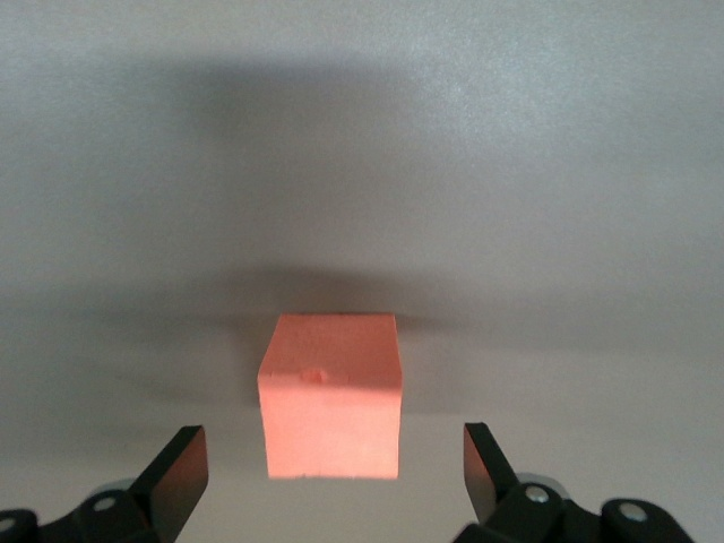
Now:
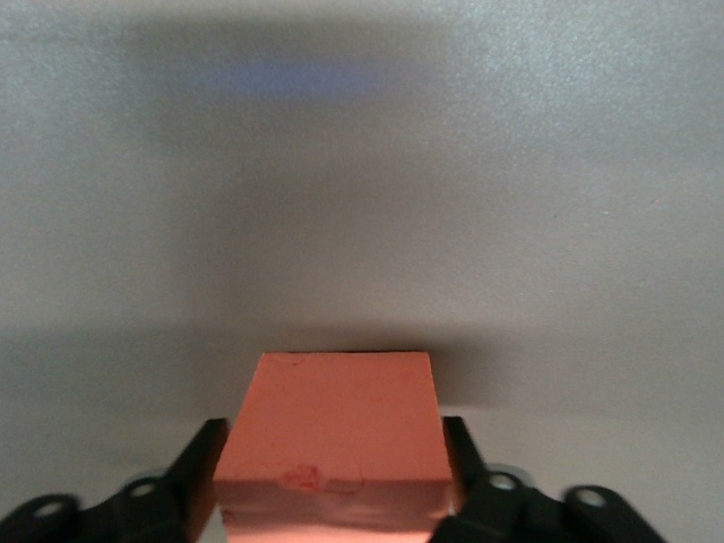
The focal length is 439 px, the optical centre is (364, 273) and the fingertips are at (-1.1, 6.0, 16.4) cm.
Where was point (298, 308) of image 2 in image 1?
[303, 266]
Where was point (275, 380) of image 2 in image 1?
[290, 329]
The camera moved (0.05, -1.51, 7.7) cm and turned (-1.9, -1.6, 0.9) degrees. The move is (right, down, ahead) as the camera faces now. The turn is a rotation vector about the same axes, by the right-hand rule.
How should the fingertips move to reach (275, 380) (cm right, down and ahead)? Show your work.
In image 1: (290, 329)
Lens distortion: small
Corrected for the turn = (290, 329) rotated by (1.9, 1.6, -0.9) degrees = (304, 315)
Shift in y = 315 - 380 = -65 px
Pixels from centre = 315 - 273 = 42 px
Depth = (focal length * move down - pixels from centre * move ahead) / shift = (439 * (-1.51) - 42 * 7.7) / (-65) = (-662.89 - 323.4) / (-65) = -986.29 / (-65) = 15.2 cm
Right of the camera = (x - centre x) * depth / focal length = (275 - 364) * 15.2 / 439 = -3.1 cm
Down from the camera = (y - centre y) * depth / focal length = (380 - 273) * 15.2 / 439 = 3.7 cm
Offset = (right, down, depth) - fingertips = (-3.1, 3.7, 15.2) - (-1.1, 6.0, 16.4) = (-2.0, -2.3, -1.2) cm
Between the fingers? no
